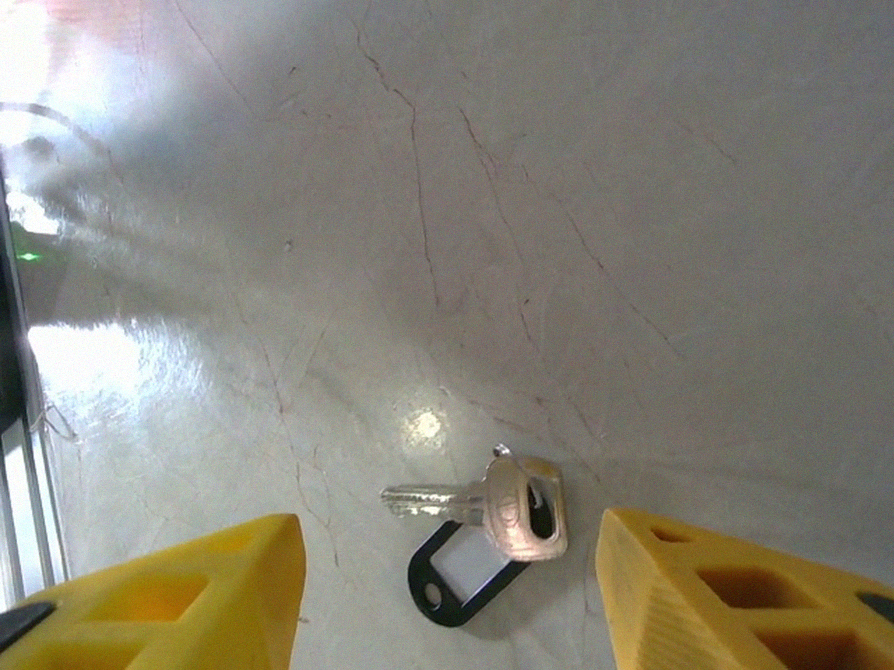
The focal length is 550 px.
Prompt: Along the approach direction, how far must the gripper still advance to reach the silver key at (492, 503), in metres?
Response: 0.036 metres

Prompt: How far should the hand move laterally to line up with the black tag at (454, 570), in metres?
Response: 0.002 metres to the right

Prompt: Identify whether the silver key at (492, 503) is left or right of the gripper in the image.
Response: Right

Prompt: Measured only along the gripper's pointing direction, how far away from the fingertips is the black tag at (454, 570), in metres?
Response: 0.034 metres

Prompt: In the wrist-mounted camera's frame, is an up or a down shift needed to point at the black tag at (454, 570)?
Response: Down

